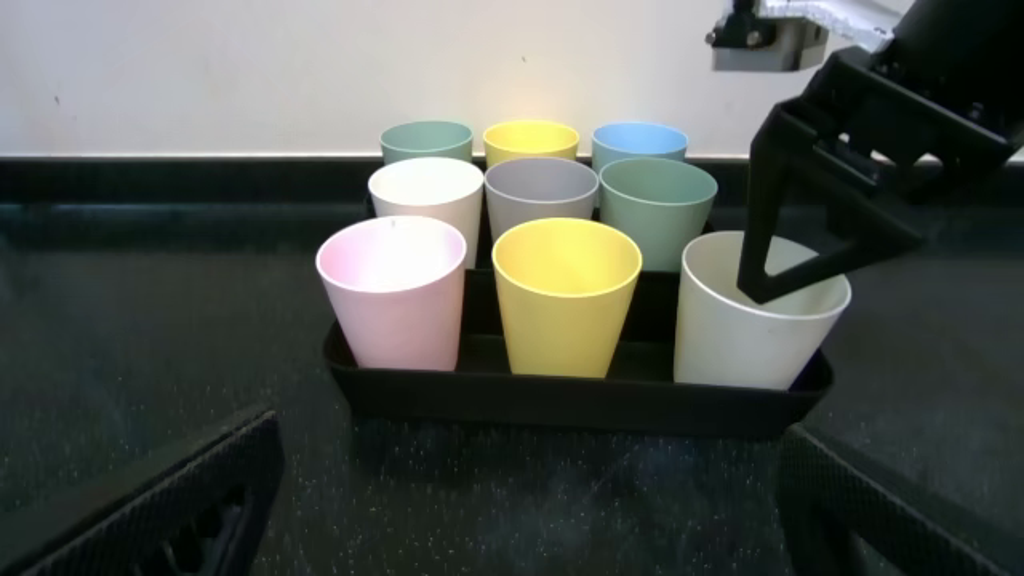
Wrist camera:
- What depth would a depth sensor at the camera report for the white cup at pixel [748, 343]?
- 24.3 cm from the camera.
- Quick check: the pink plastic cup at pixel [389, 261] wider than 10 cm? True or false?
- false
- Which sits in front relative to the camera, the black tray or the pink plastic cup at pixel [389, 261]?
- The black tray.
